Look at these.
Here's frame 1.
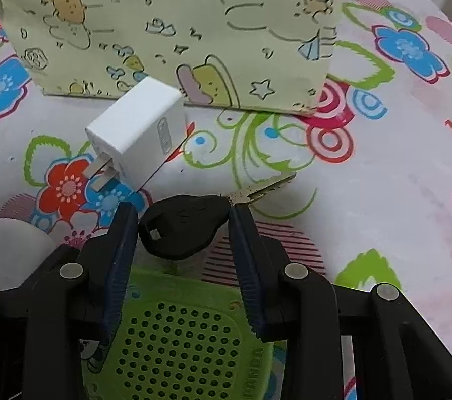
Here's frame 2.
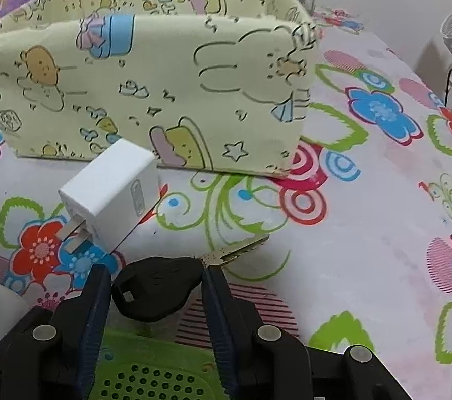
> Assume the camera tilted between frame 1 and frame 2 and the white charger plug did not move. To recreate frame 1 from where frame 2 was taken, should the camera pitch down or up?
down
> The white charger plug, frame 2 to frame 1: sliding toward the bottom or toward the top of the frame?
toward the top
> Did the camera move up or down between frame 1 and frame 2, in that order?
up
